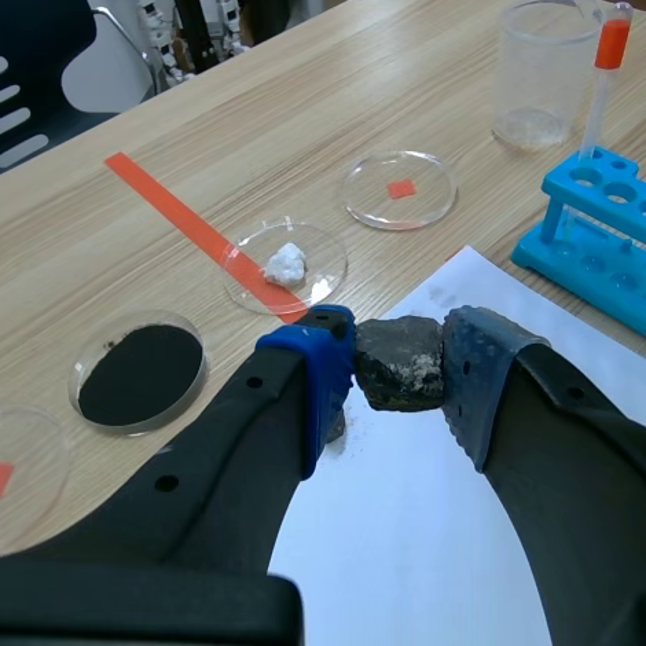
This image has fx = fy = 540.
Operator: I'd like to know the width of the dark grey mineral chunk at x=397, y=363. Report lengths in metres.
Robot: 0.023 metres
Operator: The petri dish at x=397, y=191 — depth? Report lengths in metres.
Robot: It's roughly 0.429 metres from the lens.
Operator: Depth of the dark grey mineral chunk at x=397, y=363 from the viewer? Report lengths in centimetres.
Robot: The dark grey mineral chunk at x=397, y=363 sits about 14.3 centimetres away.
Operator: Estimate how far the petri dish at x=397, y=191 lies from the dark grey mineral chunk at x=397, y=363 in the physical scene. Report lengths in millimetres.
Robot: About 311 millimetres, straight-line.
